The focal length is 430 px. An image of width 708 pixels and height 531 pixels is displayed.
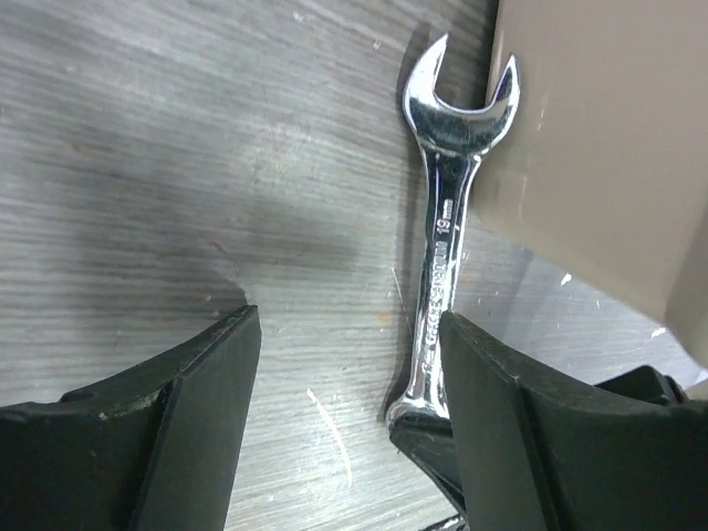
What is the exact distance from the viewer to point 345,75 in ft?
0.446

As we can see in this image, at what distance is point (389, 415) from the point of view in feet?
0.708

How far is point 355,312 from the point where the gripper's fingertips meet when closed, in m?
0.030

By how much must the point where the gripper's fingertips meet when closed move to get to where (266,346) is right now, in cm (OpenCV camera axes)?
(-3.0, 1.2, 1.0)

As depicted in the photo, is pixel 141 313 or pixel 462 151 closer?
pixel 141 313

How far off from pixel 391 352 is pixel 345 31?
133 mm

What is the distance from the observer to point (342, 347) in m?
0.182

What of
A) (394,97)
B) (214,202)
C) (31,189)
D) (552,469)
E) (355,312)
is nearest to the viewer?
(552,469)

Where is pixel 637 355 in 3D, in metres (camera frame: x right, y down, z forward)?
(0.275, 0.086, 0.417)

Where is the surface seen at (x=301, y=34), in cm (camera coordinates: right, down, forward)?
(-1.5, -6.7, 12.3)

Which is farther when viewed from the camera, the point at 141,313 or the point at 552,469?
the point at 141,313

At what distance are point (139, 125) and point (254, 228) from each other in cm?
4.4

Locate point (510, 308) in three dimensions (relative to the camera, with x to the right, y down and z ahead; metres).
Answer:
(0.089, 0.023, 0.247)

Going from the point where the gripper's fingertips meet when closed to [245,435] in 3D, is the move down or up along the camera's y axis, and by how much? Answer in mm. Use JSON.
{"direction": "down", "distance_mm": 49}

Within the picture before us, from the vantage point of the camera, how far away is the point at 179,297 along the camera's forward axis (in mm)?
134

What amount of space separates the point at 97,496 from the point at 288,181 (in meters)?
0.100

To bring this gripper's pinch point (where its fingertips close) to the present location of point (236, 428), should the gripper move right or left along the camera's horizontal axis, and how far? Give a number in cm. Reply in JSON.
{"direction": "left", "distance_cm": 3.1}

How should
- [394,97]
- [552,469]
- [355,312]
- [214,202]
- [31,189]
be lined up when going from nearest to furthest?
1. [552,469]
2. [31,189]
3. [214,202]
4. [394,97]
5. [355,312]

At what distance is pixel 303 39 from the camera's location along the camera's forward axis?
0.124m

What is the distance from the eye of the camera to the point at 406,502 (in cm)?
26.8

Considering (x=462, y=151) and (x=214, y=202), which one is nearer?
(x=214, y=202)

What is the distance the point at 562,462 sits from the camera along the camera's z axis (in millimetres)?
62

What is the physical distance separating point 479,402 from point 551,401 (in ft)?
0.101

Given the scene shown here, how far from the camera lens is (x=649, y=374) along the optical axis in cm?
19.0

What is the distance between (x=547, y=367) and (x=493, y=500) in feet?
0.100

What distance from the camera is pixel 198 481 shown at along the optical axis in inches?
3.60

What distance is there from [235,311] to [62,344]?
49 millimetres
